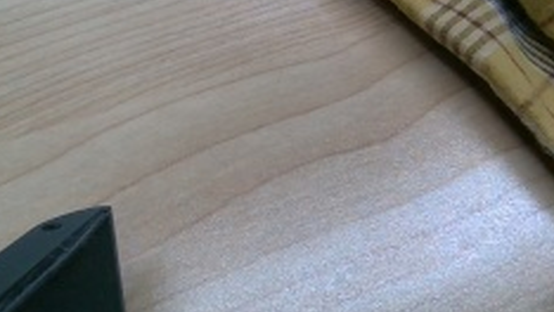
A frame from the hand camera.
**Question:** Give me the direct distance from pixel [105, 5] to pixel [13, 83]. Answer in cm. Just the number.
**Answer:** 3.1

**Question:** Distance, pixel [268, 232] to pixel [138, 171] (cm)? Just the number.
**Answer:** 3.2

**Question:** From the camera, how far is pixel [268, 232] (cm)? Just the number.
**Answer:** 10.4

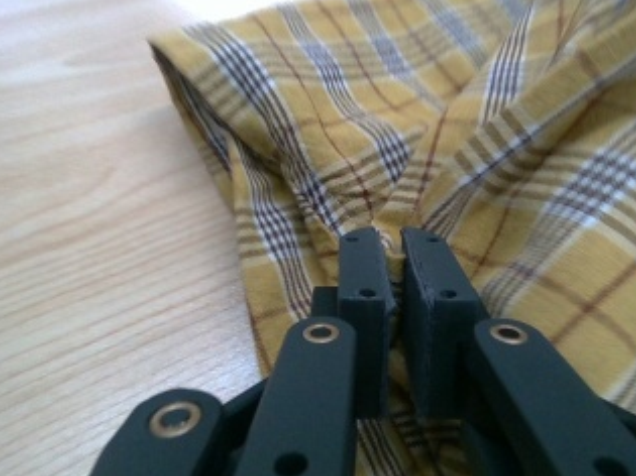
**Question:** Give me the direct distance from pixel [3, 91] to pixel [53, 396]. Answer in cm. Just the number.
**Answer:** 12.0

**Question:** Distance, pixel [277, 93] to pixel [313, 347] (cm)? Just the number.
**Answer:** 8.7

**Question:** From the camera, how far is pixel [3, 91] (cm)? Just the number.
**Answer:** 17.0

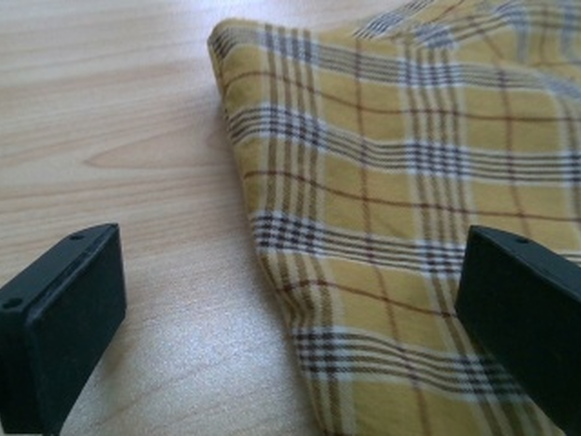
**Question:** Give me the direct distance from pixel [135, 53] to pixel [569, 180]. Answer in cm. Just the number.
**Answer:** 15.3

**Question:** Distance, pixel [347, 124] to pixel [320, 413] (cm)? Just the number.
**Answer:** 7.8

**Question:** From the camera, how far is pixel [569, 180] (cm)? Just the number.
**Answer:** 12.3

